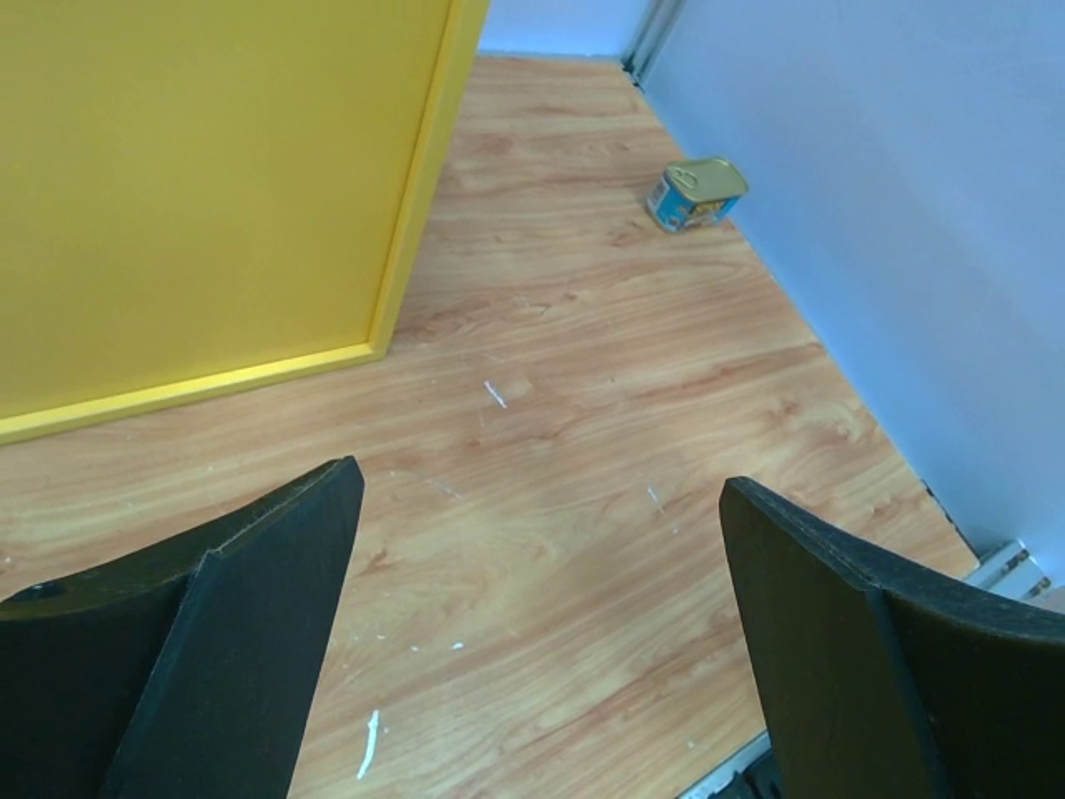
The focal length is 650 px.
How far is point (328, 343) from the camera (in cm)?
44.4
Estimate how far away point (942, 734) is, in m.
0.07
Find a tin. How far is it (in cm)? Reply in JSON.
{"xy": [696, 192], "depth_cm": 65.4}
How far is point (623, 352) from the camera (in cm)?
57.1
